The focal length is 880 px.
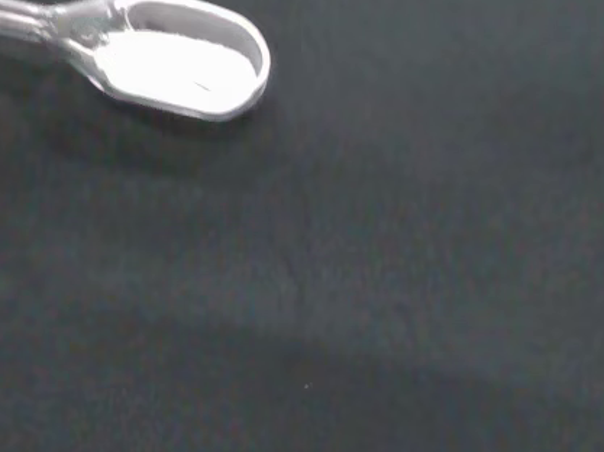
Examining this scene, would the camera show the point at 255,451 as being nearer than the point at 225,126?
Yes

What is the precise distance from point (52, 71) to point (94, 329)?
9.7 centimetres

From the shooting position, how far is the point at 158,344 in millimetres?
261

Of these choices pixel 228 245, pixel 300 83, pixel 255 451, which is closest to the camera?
pixel 255 451

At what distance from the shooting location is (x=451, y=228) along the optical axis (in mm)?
284

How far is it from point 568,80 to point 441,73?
47 mm

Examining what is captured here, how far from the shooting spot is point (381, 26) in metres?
0.324

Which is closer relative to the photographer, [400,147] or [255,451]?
[255,451]

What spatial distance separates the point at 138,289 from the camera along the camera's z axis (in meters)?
0.269

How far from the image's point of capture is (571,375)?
0.858ft

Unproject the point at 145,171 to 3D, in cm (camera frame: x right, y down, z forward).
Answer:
(-5.0, -1.8, 28.9)

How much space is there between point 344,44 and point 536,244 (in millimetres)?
101

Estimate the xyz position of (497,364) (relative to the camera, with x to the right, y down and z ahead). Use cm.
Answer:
(5.8, 4.1, 26.2)

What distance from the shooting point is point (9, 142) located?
0.292 metres

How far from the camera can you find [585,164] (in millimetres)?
299

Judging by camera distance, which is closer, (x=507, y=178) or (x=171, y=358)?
(x=171, y=358)

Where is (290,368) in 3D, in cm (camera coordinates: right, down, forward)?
(-0.3, 4.1, 25.9)

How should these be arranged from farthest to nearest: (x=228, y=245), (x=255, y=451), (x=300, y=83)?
(x=300, y=83)
(x=228, y=245)
(x=255, y=451)

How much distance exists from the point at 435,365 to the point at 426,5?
14.4 cm

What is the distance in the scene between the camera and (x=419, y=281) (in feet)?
0.899

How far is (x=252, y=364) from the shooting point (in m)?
0.259

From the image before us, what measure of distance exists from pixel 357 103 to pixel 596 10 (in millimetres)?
106

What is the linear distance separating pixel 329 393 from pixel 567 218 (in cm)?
10.0
